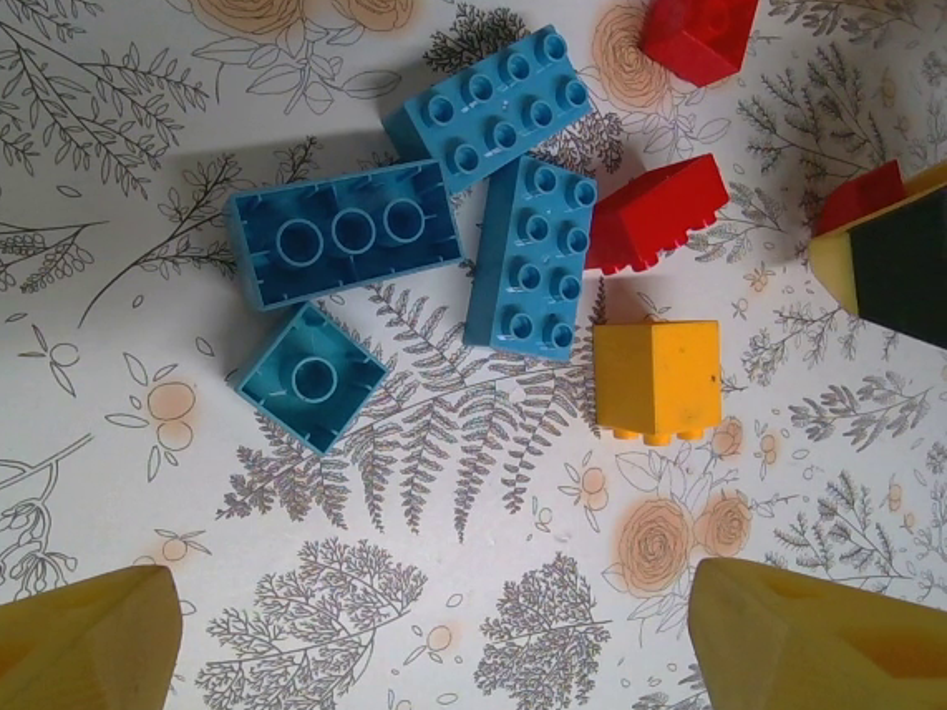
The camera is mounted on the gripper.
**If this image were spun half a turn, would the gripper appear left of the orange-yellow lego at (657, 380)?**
No.

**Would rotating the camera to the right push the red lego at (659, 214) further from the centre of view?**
No.

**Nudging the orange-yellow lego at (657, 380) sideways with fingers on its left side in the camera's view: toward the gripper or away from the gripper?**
Away from the gripper.

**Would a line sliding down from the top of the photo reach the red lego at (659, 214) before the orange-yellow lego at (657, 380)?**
Yes.

